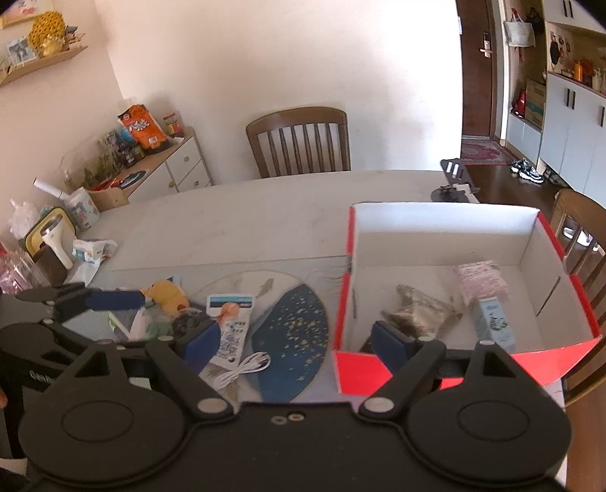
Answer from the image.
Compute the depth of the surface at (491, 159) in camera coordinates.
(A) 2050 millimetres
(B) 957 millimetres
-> A
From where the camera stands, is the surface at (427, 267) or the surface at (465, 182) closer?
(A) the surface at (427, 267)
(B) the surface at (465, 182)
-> A
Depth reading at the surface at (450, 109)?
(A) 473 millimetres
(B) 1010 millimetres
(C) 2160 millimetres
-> B
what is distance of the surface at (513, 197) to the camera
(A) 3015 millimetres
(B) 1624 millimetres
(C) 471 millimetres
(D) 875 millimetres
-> B
